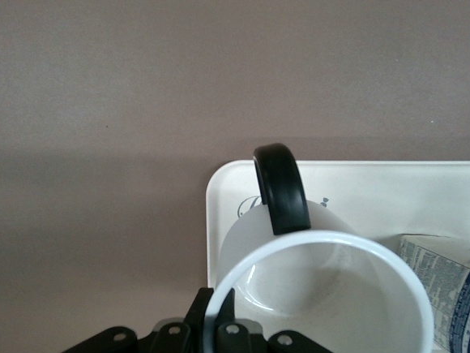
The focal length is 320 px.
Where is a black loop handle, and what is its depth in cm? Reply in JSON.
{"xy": [280, 189], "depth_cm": 12.7}
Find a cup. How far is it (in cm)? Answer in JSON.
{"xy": [321, 317], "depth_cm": 19.7}
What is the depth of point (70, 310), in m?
0.333
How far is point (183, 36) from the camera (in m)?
0.277
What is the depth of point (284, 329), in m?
0.199
